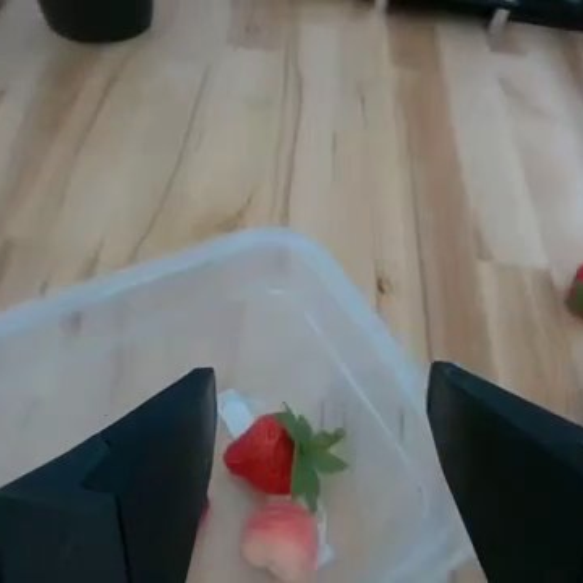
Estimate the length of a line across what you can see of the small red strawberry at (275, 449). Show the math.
True span ≈ 3.9 cm
Edges: (240, 436), (331, 472)
Span in pixels = sqrt((331 - 240)^2 + (472 - 436)^2) = 98 px
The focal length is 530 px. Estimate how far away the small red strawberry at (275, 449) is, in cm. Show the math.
Depth = focal length * true span / span in pixels = 530 * 3.9 / 98 = 21.1 cm
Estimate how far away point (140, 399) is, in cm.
23.5
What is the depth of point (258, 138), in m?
0.35
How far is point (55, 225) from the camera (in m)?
0.28
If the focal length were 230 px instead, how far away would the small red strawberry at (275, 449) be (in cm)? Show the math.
Depth = focal length * true span / span in pixels = 230 * 3.9 / 98 = 9.2 cm
